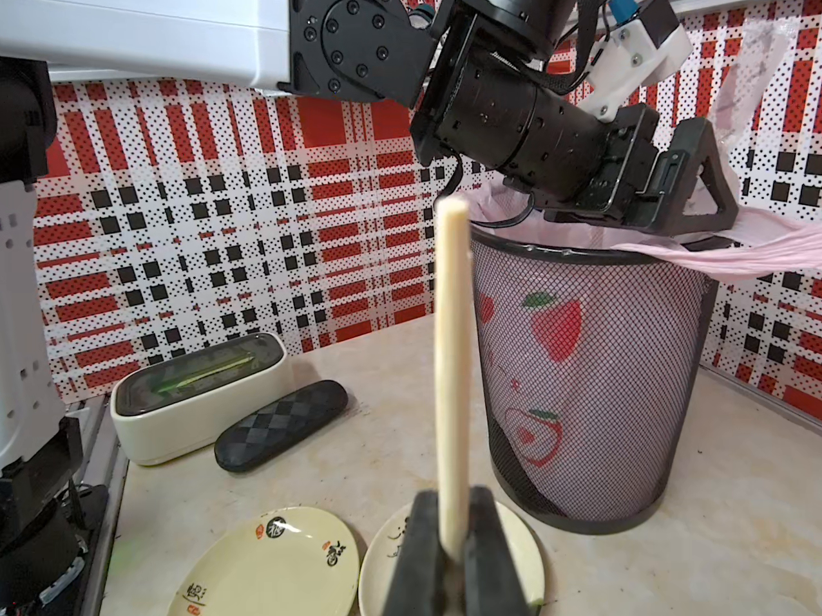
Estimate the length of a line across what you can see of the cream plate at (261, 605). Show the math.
Real size ≈ 15.1 cm
Opposite edges: (178, 590), (355, 590)
Size in pixels = 355 - 178 = 177 px
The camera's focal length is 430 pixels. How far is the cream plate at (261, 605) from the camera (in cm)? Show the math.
Depth = focal length × real size / size in pixels = 430 × 15.1 / 177 = 36.7 cm
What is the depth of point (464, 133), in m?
0.257
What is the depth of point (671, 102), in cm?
62.6
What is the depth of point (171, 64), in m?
0.247
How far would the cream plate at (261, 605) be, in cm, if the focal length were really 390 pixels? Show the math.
Depth = focal length × real size / size in pixels = 390 × 15.1 / 177 = 33.3 cm
